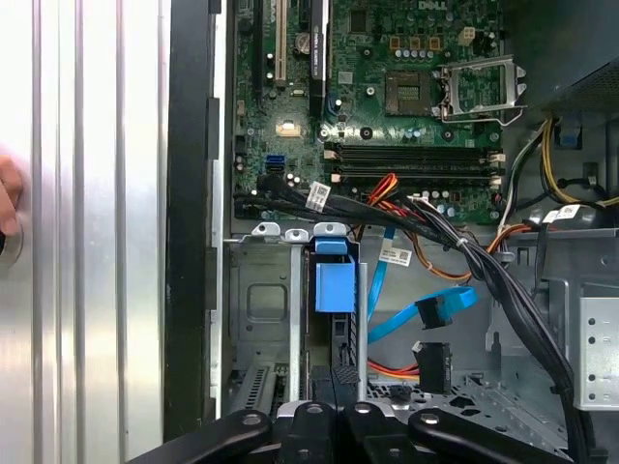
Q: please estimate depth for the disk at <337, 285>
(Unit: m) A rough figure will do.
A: 0.21 m
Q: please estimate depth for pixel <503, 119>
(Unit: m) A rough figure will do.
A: 0.34 m
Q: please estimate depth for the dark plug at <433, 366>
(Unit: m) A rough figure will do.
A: 0.19 m
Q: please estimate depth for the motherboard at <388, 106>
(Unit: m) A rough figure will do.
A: 0.35 m
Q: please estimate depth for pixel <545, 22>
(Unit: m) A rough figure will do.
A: 0.30 m
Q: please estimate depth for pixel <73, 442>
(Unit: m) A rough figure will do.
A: 0.36 m
